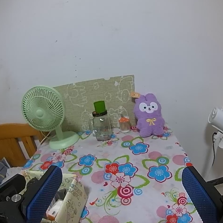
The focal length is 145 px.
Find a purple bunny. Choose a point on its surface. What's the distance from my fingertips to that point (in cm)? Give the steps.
Where the fingertips would meet: at (122, 165), depth ≈ 12.9 cm
Purple bunny: at (148, 115), depth ≈ 67.4 cm
Forward = object depth − fingertip depth = 67.4 − 12.9 = 54.5 cm
Right of the fingertips ≈ 12.4 cm
Down from the fingertips ≈ -8.5 cm
Straight-line distance = √(forward² + right² + down²) = √(54.5² + 12.4² + (-8.5)²) = 56.5 cm
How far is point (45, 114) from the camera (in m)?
0.558
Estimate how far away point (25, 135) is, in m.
0.813
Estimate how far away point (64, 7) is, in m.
0.546
